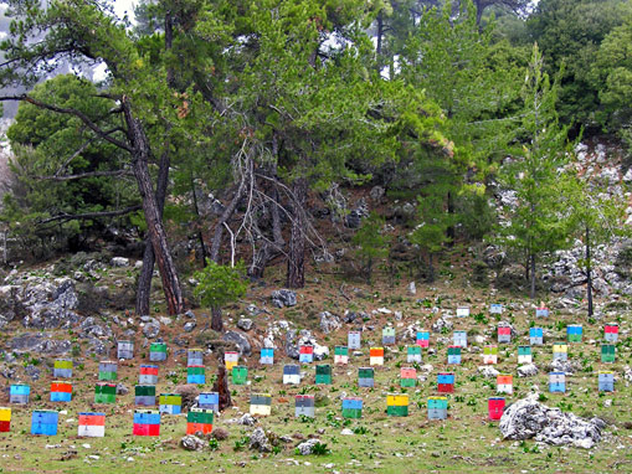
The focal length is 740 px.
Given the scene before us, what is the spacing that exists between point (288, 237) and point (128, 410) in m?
17.5

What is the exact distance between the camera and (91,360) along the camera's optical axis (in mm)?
23499

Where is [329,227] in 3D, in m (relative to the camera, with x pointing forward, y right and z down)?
(37.90, 0.70, -0.48)

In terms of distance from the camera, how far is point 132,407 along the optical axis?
1891 cm

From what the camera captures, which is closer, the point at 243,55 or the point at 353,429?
the point at 353,429

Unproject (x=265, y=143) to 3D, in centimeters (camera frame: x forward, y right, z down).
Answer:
(2901, -200, -368)

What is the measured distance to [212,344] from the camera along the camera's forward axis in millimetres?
24296

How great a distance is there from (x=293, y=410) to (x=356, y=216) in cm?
2036

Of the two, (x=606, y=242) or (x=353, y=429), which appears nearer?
(x=353, y=429)

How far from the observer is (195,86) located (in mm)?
27816

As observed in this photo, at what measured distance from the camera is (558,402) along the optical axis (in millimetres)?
17695

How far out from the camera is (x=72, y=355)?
23.4 meters

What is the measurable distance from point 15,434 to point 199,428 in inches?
157

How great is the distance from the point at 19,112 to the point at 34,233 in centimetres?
786

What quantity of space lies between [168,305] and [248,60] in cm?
978

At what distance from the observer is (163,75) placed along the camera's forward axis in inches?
979

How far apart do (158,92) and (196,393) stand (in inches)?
409

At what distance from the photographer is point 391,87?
26.4m

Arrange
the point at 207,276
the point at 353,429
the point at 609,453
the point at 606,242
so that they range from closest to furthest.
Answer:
the point at 609,453 < the point at 353,429 < the point at 207,276 < the point at 606,242

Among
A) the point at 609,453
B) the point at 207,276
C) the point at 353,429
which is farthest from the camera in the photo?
the point at 207,276

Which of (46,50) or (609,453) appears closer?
(609,453)

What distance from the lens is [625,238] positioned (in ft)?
108

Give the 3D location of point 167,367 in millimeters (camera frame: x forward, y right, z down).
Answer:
(23129, -4665, 4101)
